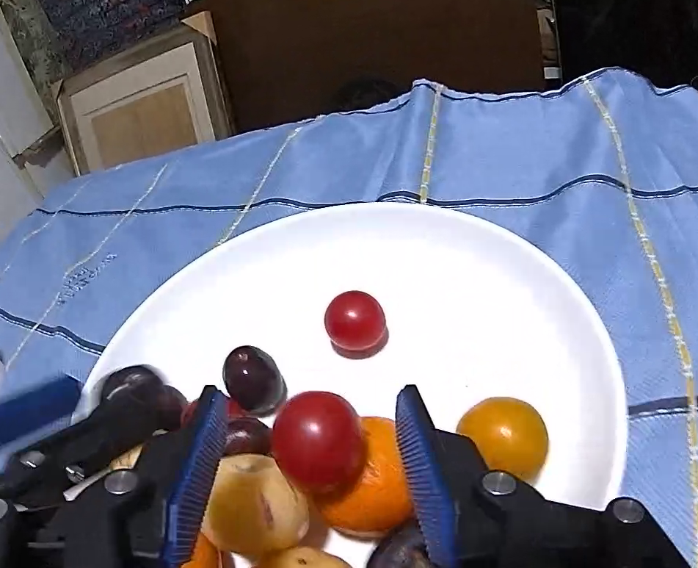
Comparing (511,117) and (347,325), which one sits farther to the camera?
(511,117)

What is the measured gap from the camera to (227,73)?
1.108m

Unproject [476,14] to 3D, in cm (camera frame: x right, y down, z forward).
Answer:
(31.4, -63.2, 90.4)

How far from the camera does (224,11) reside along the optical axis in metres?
1.004

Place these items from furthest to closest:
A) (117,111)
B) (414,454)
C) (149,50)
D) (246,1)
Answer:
(117,111) → (149,50) → (246,1) → (414,454)

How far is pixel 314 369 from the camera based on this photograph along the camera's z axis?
228 millimetres

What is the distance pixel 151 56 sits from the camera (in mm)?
1083

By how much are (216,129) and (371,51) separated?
18.38 inches

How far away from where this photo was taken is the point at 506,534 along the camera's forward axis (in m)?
0.065

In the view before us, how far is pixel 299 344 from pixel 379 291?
5.3cm

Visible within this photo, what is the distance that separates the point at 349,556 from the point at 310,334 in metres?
0.121

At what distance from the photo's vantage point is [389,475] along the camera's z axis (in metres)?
0.143

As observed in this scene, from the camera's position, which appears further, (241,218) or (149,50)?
(149,50)

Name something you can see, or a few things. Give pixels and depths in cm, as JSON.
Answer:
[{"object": "red tomato", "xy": [317, 439], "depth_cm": 12.9}]

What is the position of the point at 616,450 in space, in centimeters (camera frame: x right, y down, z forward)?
(9.6, 5.8, 13.2)

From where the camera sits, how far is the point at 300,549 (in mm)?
131

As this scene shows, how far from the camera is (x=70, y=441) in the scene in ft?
0.366
